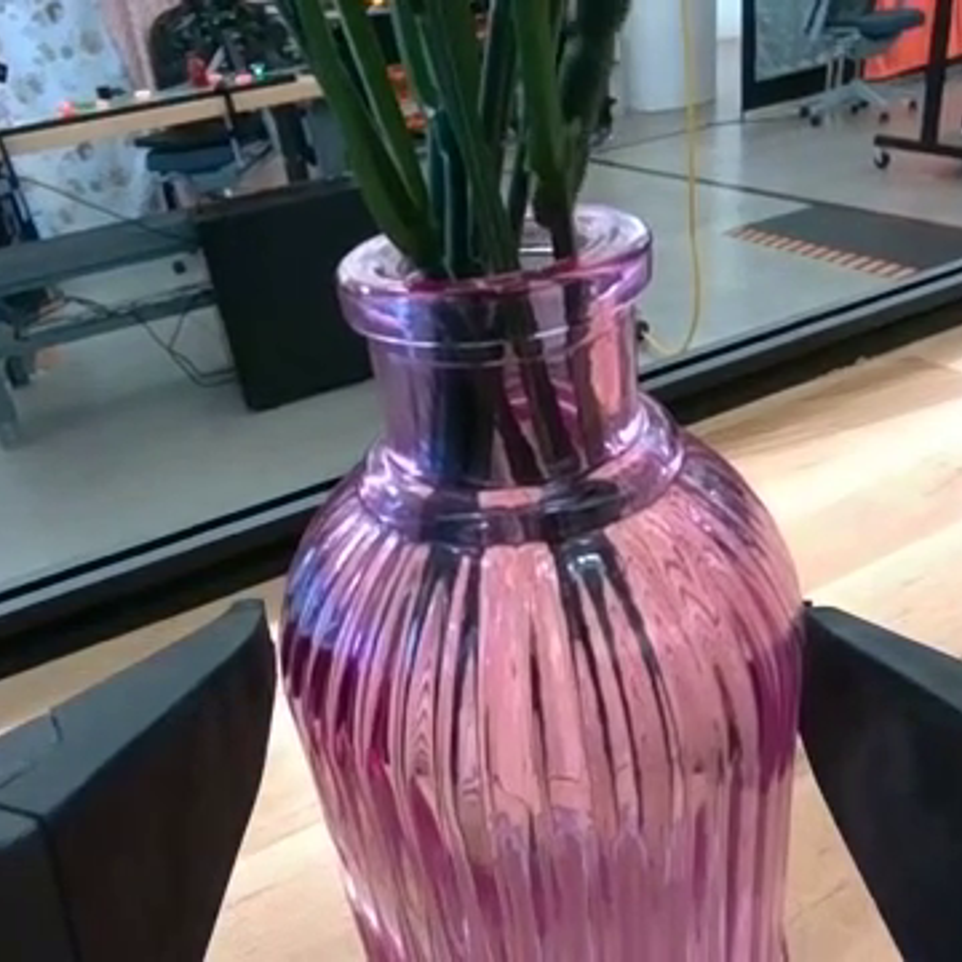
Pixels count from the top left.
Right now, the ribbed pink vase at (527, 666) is 2.4 centimeters from the gripper tips.
